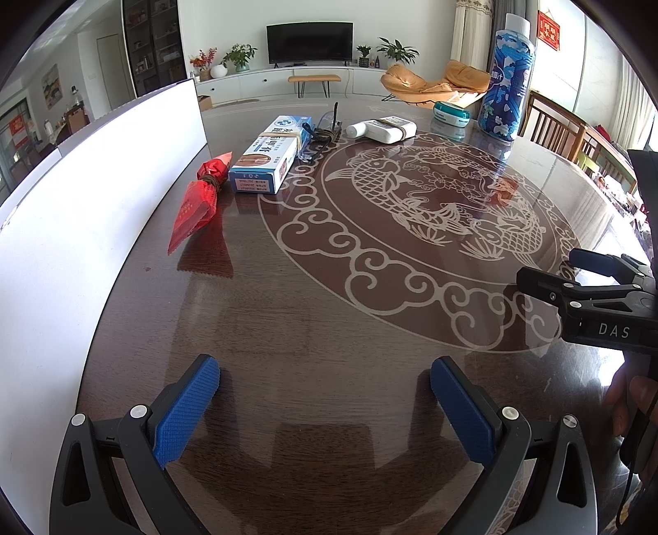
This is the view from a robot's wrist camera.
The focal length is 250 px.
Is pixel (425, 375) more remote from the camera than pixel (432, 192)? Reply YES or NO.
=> NO
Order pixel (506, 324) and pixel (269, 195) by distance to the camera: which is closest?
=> pixel (506, 324)
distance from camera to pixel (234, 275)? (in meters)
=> about 0.149 m
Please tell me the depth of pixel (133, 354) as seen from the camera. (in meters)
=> about 0.116 m
